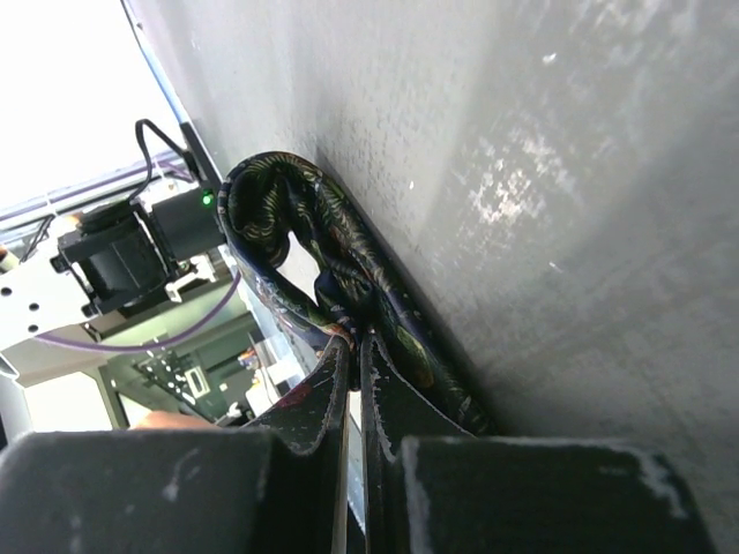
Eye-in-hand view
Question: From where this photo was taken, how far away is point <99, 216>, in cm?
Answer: 38.8

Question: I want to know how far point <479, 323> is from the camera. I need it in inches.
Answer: 3.7

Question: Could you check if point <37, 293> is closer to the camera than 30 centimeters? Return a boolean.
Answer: False

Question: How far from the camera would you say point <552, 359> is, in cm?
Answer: 7.7

